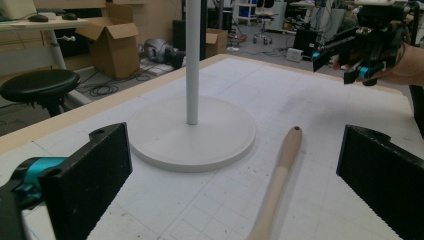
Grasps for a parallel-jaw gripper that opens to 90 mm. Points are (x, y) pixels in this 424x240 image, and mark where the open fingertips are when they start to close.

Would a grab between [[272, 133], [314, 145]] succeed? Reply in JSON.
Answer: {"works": true}

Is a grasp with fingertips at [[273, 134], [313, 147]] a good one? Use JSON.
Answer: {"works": true}

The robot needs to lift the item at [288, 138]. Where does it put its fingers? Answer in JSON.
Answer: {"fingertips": [[273, 138], [310, 149]]}

